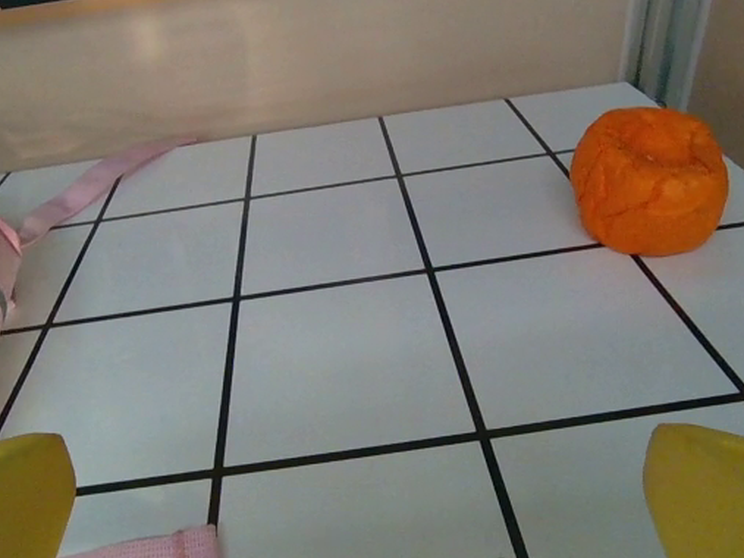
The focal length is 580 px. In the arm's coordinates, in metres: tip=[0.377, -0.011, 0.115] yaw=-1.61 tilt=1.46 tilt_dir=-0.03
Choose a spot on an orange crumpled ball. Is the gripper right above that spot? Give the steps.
Orange crumpled ball: pixel (649, 179)
Spot straight below the gripper: below the picture
Error right in the picture ≈ 0.130 m
Error up in the picture ≈ 0.174 m
Picture right, in the arm's axes = (cos(yaw), sin(yaw)) = (cos(-1.61), sin(-1.61)) = (-0.039, -0.999)
Picture up, in the arm's axes = (-sin(yaw), cos(yaw)) = (0.999, -0.039)
Move = error right · picture right + error up · picture up = 0.130 · (-0.039, -0.999) + 0.174 · (0.999, -0.039) = (0.169, -0.137) m
Target = tip + move = (0.377, -0.011) + (0.169, -0.137) = (0.546, -0.148) m
Distance to move = √(0.169² + (-0.137)²) = 0.218 m
Lined up (within 0.02 m)? 0.218 ≥ 0.02, so no
